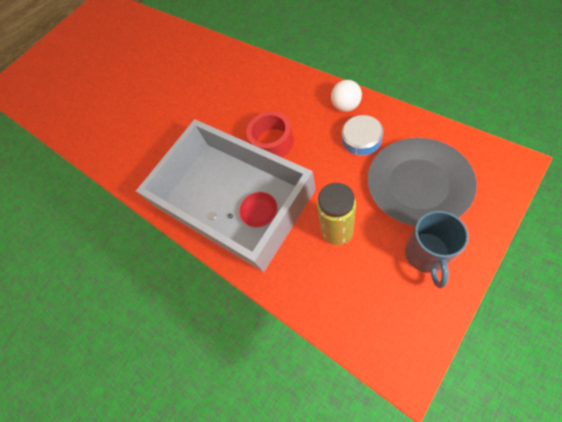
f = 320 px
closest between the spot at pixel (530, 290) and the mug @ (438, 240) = mug @ (438, 240)
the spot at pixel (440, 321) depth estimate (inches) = 21
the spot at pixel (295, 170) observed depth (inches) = 24
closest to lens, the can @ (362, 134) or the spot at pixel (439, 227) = spot at pixel (439, 227)
